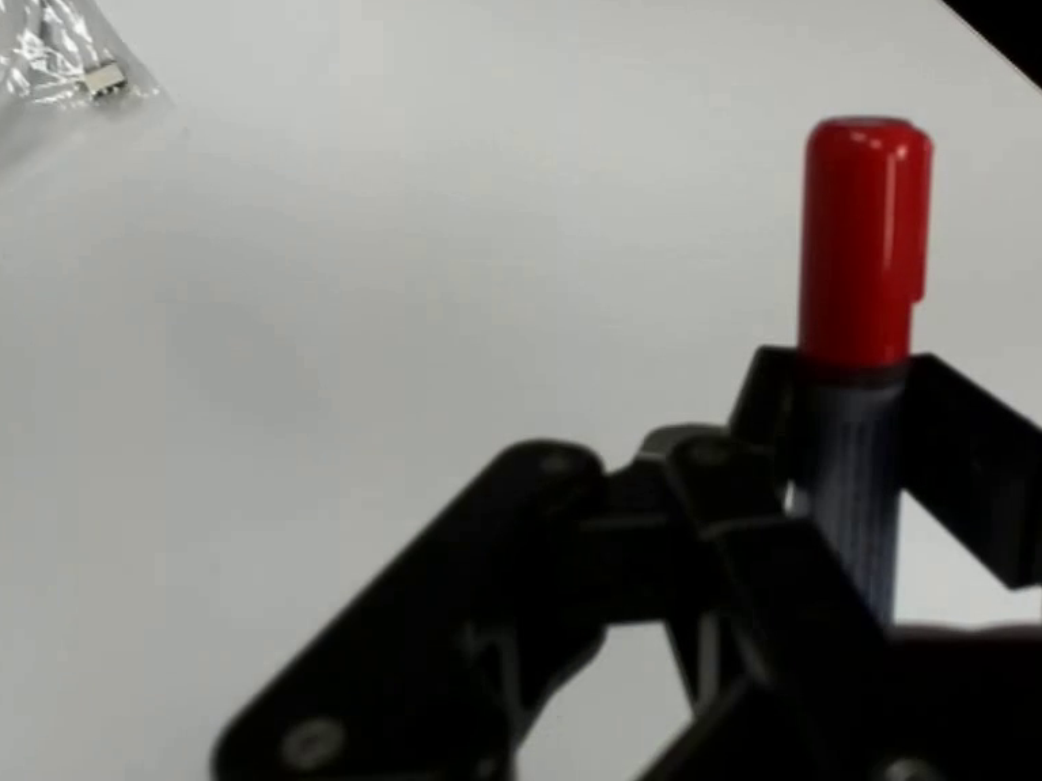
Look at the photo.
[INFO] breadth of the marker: 17 millimeters
